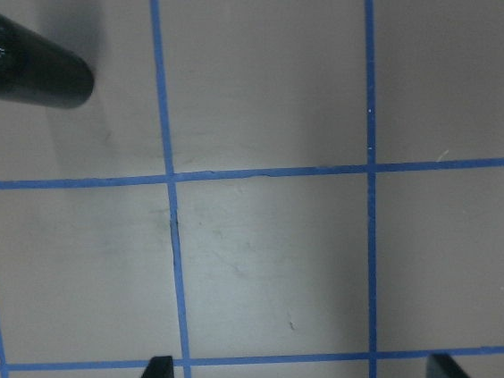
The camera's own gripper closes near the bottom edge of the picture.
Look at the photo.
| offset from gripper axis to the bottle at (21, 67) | 0.220 m to the left, 0.163 m up |
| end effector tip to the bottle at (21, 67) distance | 0.345 m |
